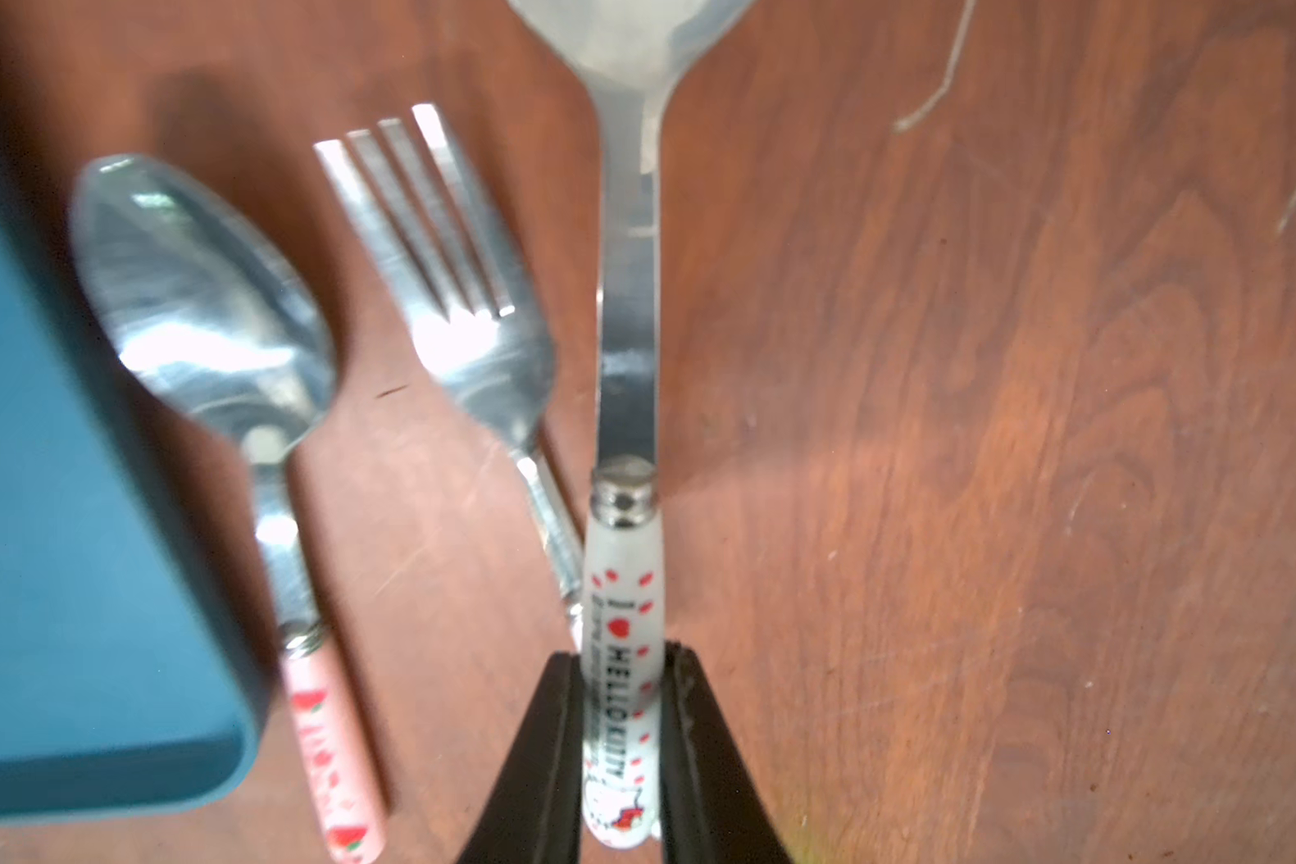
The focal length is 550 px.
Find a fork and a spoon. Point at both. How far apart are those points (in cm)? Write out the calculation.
Fork: at (468, 303), depth ≈ 9.6 cm
Spoon: at (206, 310), depth ≈ 8.2 cm
Gap across the image ≈ 3.5 cm
Depth gap = 9.6 - 8.2 = 1.4 cm
Distance = sqrt(gap across the image^2 + depth gap^2) = sqrt(3.5^2 + 1.4^2) = 3.8 cm
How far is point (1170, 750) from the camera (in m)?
0.155
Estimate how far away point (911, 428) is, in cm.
10.9
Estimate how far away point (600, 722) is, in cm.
8.3
